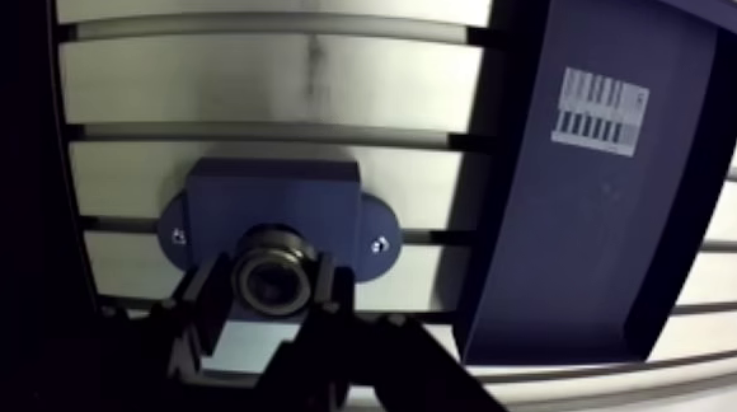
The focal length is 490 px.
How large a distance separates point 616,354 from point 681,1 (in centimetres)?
19.9

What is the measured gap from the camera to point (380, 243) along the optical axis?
234 millimetres

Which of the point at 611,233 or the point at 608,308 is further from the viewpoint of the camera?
the point at 608,308

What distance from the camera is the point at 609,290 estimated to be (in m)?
0.26

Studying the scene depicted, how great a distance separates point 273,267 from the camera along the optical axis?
0.17 metres

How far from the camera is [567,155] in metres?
0.22

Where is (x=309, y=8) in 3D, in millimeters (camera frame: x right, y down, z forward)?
(-25, -83, 193)

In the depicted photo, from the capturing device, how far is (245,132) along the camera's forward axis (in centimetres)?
21.9

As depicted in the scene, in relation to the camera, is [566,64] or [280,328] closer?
[566,64]

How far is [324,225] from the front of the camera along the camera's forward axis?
0.21m

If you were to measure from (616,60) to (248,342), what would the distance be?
0.802 feet

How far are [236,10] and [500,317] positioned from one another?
205 millimetres

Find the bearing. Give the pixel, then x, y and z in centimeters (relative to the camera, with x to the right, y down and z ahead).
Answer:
[271,282], at (-3.7, 2.9, 18.0)

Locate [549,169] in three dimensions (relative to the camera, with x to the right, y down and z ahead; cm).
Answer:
(8.7, -1.8, 22.4)

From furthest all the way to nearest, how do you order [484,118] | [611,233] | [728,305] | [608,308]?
[728,305], [608,308], [611,233], [484,118]

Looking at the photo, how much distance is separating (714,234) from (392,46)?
9.21 inches

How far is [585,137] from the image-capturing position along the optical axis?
8.57 inches

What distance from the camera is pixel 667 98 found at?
0.689ft
